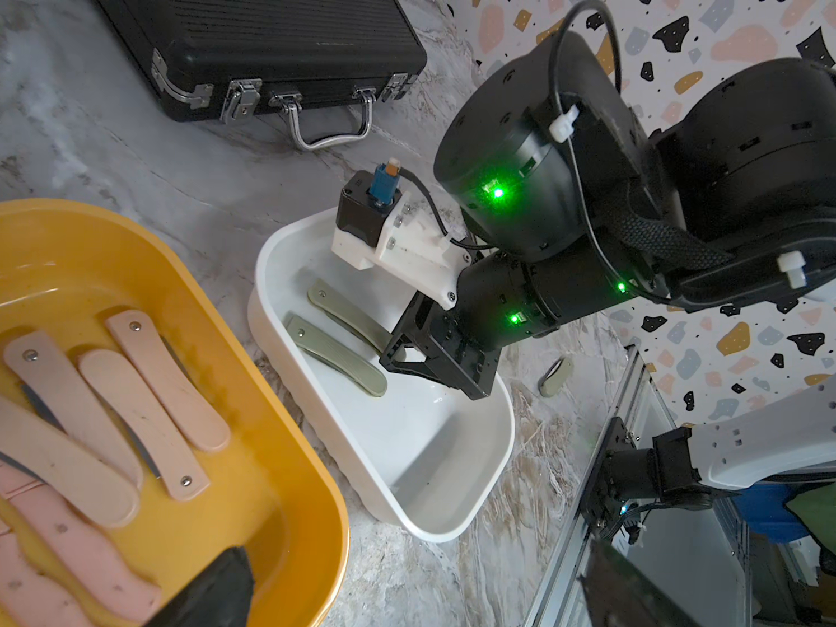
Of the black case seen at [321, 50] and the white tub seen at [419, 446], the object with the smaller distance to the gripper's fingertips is the white tub.
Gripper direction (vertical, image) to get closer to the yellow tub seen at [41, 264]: up.
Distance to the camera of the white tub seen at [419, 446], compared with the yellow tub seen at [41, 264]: farther.
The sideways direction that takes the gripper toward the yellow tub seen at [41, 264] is left.
